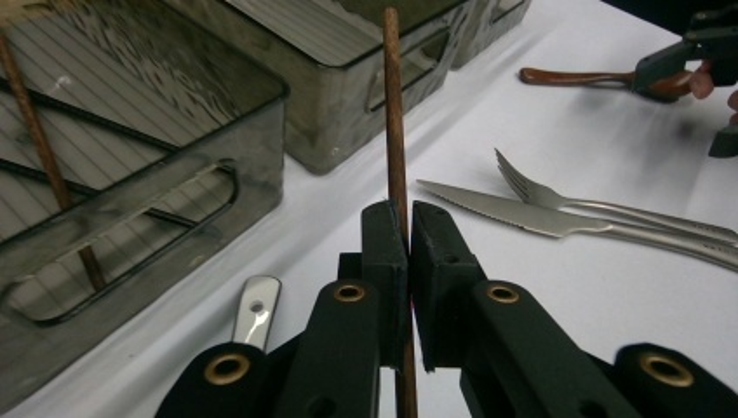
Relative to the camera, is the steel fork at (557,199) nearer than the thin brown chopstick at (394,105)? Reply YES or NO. NO
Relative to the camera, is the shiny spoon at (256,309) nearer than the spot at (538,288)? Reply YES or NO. YES
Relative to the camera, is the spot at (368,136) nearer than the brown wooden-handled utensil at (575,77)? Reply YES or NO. YES
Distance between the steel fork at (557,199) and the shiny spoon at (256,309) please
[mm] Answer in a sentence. Measured point to point, the steel fork at (557,199) and the shiny spoon at (256,309) are 202 mm apart.
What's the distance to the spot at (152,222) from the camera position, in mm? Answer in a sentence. From where the picture was taken, the spot at (152,222) is about 193 mm away.
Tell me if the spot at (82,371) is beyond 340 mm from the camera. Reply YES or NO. NO
